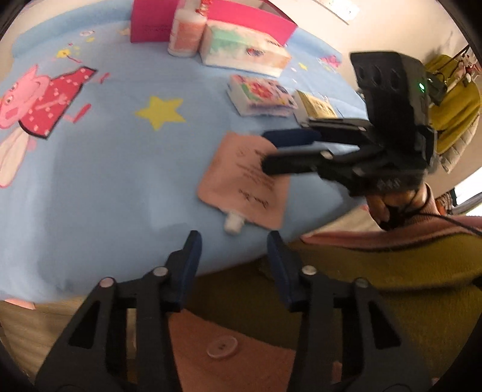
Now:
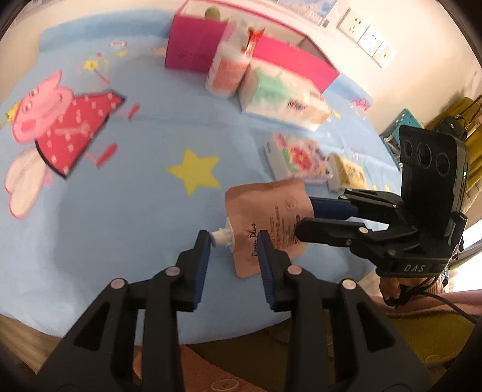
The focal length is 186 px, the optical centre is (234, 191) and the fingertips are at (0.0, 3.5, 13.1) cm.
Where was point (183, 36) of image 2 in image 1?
[144, 13]
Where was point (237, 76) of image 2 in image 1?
[195, 36]
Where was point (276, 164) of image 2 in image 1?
[238, 98]
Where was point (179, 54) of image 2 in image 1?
[142, 29]
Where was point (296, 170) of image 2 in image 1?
[256, 98]
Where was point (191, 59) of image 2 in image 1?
[154, 31]
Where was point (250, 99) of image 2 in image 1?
[208, 51]
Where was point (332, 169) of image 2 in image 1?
[296, 101]
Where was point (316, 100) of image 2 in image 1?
[273, 46]
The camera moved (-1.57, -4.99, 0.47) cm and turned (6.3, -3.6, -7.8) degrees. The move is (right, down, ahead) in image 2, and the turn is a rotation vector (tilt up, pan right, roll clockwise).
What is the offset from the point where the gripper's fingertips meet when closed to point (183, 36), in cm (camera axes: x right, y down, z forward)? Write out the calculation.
In image 1: (144, 13)
Lens distortion: too large to triangulate
Depth by eye ≈ 17.6 cm
Right of the camera ≈ -6.7 cm
Down from the camera ≈ -20.7 cm
From the fingertips = (right, down, depth) - fingertips = (-6.7, -20.7, 17.6) - (0.0, 3.5, 13.1) = (-6.7, -24.2, 4.5) cm
Between the fingers? no
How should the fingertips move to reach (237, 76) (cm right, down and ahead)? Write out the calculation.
In image 1: (195, 36)
Lens distortion: too large to triangulate
Depth by eye ≈ 20.0 cm
Right of the camera ≈ 0.3 cm
Down from the camera ≈ -14.3 cm
From the fingertips = (right, down, depth) - fingertips = (0.3, -14.3, 20.0) - (0.0, 3.5, 13.1) = (0.3, -17.8, 6.9) cm
Between the fingers? no
